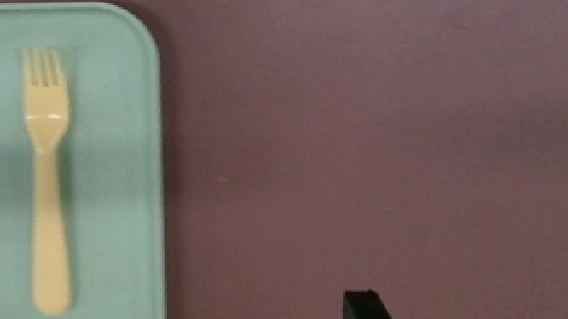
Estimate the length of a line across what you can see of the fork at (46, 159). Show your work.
Real size ≈ 15.7 cm
Endpoints: (46, 50), (48, 314)
Apparent size = √((48 − 46)² + (314 − 50)²) = 264 px
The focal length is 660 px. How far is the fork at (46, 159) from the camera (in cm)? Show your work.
Depth = focal length × real size ÷ apparent size = 660 × 15.7 ÷ 264 = 39.2 cm
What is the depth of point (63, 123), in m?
0.374
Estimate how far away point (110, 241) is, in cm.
38.4
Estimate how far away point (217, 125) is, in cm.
37.4
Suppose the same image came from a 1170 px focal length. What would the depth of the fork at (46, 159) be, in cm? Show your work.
Depth = focal length × real size ÷ apparent size = 1170 × 15.7 ÷ 264 = 69.6 cm
